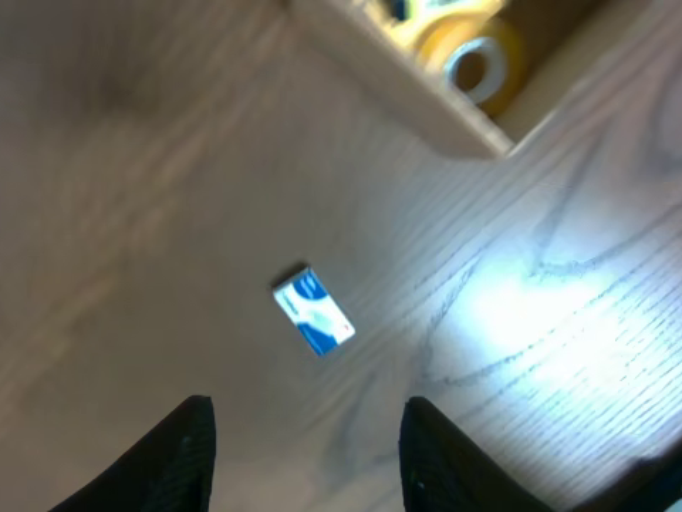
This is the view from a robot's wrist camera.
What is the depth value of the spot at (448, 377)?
33.1 centimeters
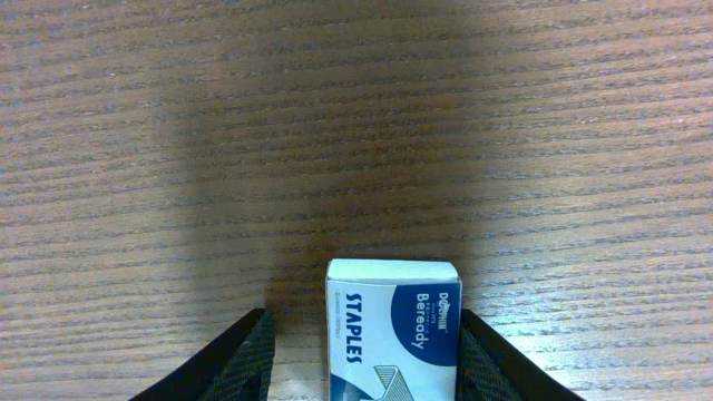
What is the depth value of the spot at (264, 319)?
9.0 centimeters
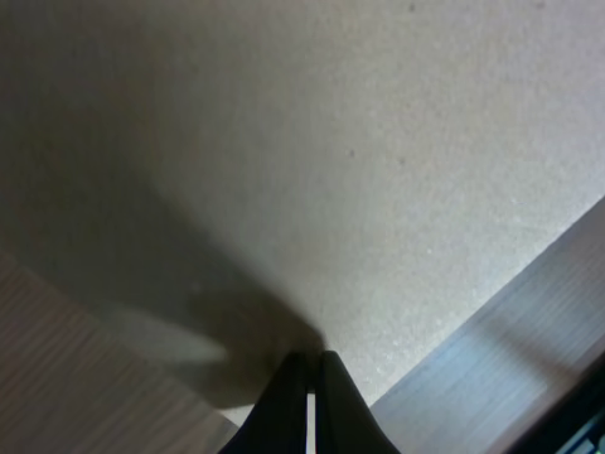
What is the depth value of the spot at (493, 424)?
28.3 centimeters
